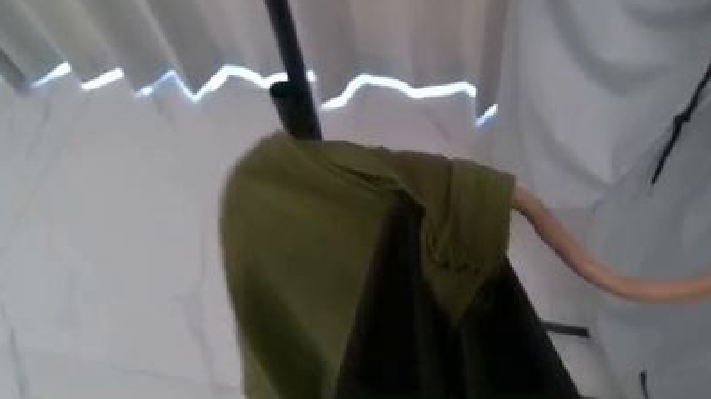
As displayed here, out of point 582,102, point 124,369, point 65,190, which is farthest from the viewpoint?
point 65,190

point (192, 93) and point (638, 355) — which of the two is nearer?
point (638, 355)

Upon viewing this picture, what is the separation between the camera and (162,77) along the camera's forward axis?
1749 millimetres

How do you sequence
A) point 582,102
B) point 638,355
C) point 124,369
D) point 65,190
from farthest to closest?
point 65,190
point 124,369
point 638,355
point 582,102

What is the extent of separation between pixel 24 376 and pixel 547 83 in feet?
4.111

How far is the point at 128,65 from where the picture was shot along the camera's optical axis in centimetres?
167.0

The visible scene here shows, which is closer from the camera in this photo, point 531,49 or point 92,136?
point 531,49

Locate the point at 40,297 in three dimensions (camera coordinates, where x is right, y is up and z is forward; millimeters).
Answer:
(-742, -234, 1387)

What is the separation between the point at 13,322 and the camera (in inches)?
53.35

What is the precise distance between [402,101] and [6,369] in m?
1.146

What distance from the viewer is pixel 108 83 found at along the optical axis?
175.5cm

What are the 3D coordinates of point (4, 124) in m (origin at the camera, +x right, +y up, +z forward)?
(-0.997, 0.213, 1.699)

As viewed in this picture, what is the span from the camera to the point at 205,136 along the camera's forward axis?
160.9 cm

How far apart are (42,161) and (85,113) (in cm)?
18.3

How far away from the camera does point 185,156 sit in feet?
5.170

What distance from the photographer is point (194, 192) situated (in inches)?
59.45

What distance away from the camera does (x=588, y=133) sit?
1.976 feet

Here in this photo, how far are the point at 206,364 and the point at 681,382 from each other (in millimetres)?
929

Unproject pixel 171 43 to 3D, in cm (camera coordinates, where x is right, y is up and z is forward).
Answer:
(-48.6, 41.1, 157.8)

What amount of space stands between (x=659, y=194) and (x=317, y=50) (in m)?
1.086

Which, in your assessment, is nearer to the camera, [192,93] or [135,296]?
[135,296]

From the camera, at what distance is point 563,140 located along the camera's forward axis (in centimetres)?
63.0

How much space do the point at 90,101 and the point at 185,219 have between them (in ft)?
1.768
